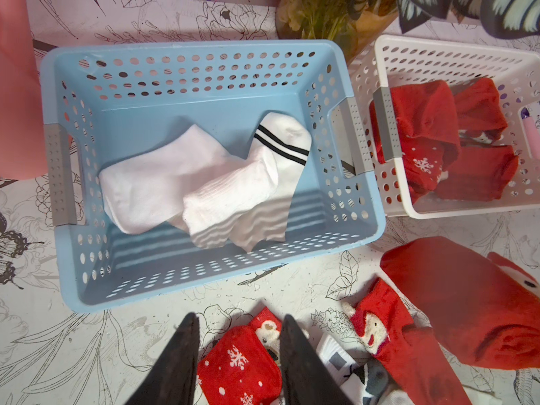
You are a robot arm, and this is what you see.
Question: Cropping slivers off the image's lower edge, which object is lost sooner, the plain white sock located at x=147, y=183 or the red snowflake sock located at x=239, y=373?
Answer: The red snowflake sock

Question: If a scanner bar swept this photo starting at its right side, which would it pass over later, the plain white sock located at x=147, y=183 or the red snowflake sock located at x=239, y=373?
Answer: The plain white sock

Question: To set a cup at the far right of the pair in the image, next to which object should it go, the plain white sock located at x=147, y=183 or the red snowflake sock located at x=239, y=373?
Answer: The red snowflake sock

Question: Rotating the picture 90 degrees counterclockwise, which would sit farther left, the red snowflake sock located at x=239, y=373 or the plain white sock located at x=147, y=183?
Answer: The plain white sock

